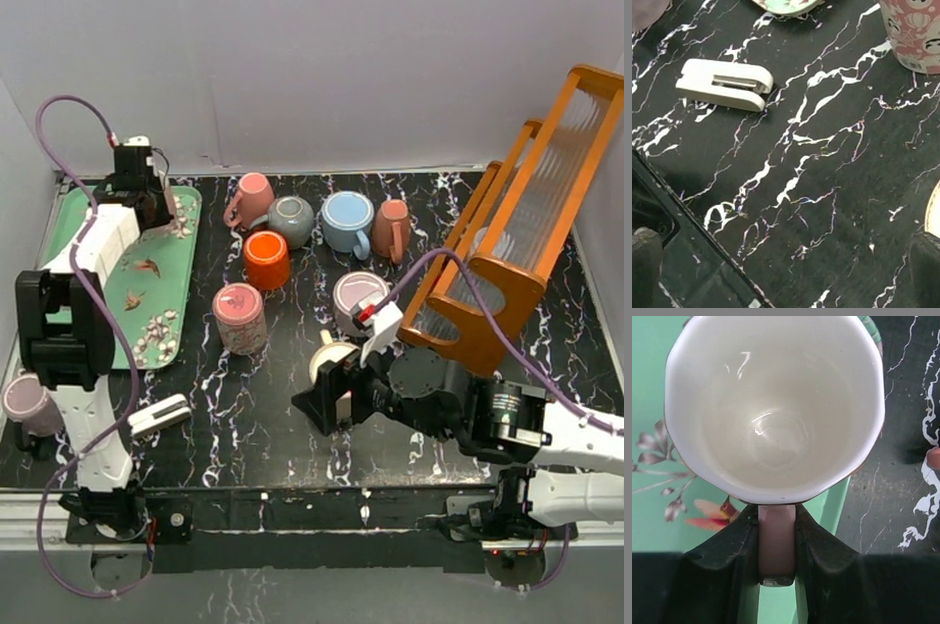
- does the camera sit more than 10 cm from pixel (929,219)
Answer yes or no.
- yes
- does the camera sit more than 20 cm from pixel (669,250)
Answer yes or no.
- yes
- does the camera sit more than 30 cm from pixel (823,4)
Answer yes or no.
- yes
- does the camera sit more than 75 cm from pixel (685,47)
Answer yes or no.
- no
